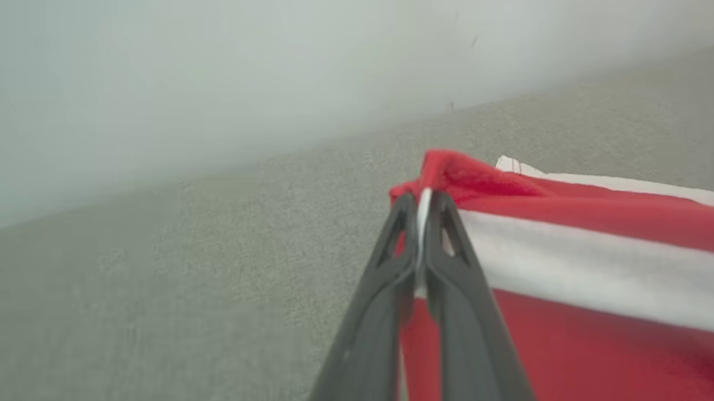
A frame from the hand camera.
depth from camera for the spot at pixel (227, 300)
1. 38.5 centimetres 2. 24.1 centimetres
2
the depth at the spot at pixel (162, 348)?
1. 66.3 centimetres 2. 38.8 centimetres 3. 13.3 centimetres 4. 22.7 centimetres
4
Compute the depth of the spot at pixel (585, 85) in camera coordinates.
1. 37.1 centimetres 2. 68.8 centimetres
1
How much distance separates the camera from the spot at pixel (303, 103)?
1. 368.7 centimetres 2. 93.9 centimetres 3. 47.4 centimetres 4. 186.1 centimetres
3
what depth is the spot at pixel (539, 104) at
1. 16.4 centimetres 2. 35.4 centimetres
2
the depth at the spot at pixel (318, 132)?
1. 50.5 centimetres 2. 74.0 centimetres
1
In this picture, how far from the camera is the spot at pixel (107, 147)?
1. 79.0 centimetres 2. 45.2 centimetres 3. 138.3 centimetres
2
